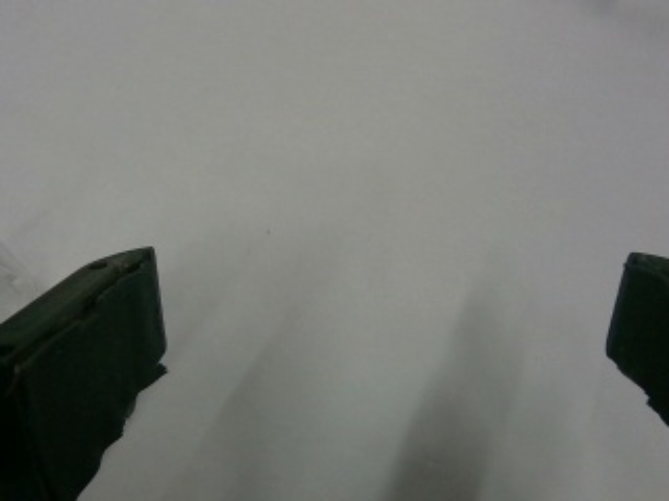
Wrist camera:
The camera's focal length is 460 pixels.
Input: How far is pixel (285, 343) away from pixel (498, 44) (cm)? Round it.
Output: 19cm
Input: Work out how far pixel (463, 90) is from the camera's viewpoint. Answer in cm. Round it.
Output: 20cm
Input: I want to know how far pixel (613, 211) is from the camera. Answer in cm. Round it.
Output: 17cm
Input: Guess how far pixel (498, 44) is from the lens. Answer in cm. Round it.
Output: 23cm
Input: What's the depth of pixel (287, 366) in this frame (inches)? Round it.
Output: 5in
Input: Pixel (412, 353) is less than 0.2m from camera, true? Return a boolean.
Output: true
